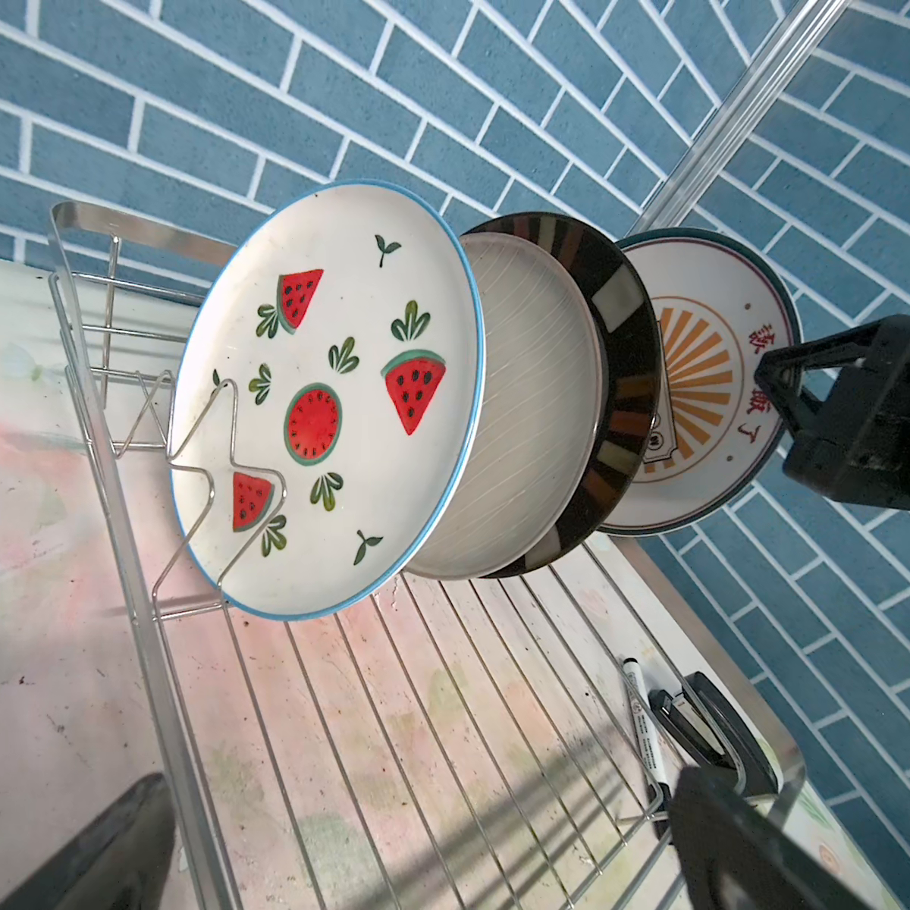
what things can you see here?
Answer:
there's a wire rack, four plates, a white pen or marker with a black cap, and some black objects near it.
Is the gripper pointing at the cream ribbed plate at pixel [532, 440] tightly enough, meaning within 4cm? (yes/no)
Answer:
no
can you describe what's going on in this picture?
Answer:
four round plates are standing on edge in a metal wire rack, with a watermelon-patterned one in front. the rack sits on a pale, pinkish patterned surface against a blue tiled wall. parts of a black gripper show at the edges of the view.
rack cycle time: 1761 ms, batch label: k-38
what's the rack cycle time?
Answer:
the rack cycle time is 1761 ms.
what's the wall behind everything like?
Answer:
blue brick-style tiles with white grout
